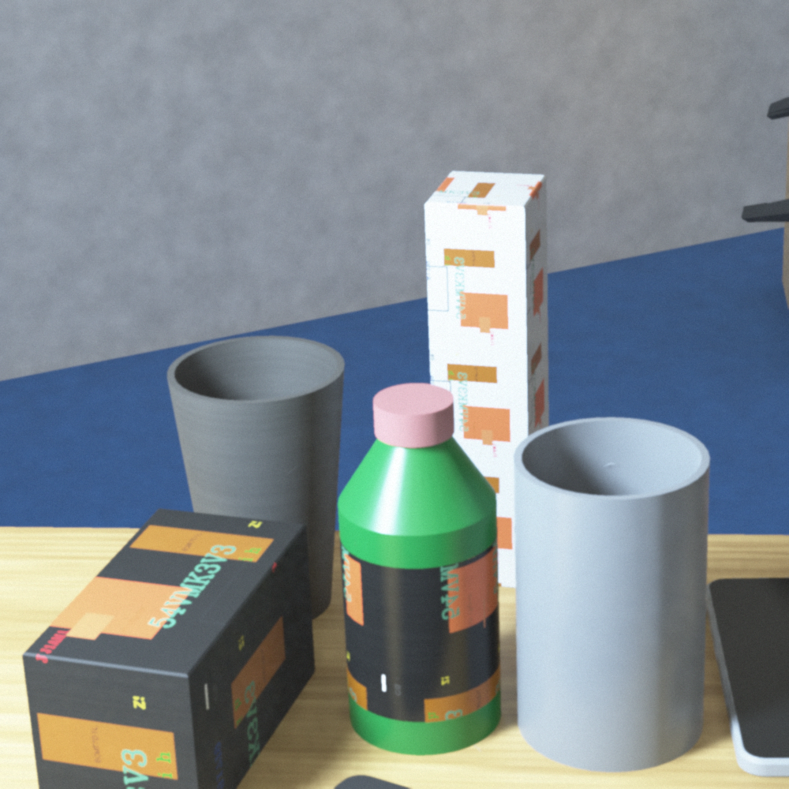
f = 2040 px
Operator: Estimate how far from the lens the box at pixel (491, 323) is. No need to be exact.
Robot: 85 cm
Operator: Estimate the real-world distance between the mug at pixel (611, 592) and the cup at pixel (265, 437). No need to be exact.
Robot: 17 cm
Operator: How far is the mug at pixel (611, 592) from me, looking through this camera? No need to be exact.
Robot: 74 cm
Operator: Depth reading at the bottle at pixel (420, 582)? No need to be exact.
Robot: 75 cm
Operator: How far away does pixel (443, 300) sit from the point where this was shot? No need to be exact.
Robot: 86 cm
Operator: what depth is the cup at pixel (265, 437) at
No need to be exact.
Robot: 83 cm
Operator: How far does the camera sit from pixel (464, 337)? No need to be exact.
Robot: 86 cm
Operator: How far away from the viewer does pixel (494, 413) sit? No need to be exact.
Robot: 87 cm
